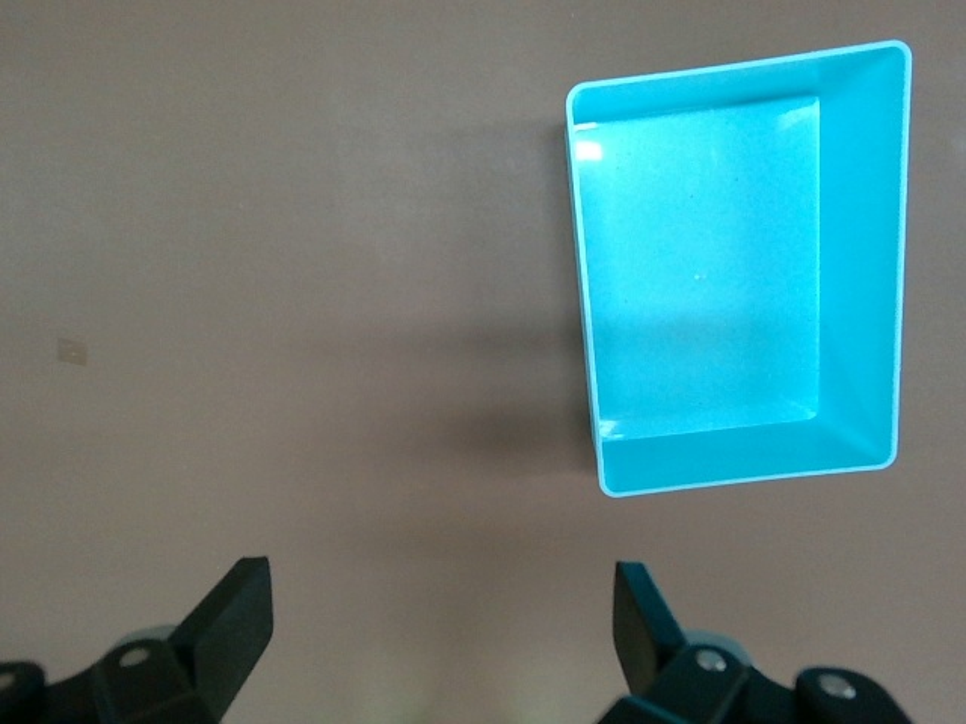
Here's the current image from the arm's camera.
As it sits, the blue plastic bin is 9.3 centimetres tall.
